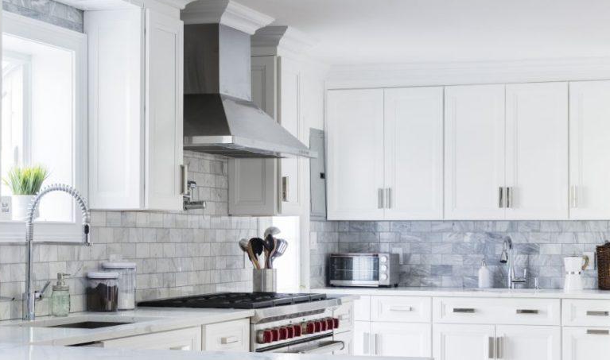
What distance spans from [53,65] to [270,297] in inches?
64.0

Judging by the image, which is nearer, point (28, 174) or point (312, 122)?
point (28, 174)

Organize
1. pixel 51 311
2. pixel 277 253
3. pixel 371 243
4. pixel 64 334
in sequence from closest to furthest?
pixel 64 334 → pixel 51 311 → pixel 277 253 → pixel 371 243

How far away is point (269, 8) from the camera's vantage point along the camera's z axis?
17.1 feet

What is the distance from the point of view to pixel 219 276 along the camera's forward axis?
231 inches

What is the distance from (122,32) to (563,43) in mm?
2713

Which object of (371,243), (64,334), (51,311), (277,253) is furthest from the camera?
(371,243)

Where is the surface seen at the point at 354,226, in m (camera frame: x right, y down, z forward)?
(0.35, 0.33, 7.34)

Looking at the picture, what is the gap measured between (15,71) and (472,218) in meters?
3.28

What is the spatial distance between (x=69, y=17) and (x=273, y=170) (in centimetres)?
162

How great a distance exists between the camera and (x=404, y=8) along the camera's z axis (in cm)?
516

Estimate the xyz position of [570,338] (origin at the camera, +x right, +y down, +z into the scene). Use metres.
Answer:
(1.60, 0.96, 6.26)

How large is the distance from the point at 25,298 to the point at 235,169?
205 centimetres

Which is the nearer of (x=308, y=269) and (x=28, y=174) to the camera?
(x=28, y=174)

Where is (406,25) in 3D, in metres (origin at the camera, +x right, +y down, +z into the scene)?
(0.54, -0.82, 5.57)

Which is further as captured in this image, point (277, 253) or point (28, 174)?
point (277, 253)

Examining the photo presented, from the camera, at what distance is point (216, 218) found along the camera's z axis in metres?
5.83

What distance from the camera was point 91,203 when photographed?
4.64 metres

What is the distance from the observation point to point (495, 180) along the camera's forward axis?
22.0ft

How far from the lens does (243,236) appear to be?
617 cm

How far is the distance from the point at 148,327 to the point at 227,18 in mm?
1796

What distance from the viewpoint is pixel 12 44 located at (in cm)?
437

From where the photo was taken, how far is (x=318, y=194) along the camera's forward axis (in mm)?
6963
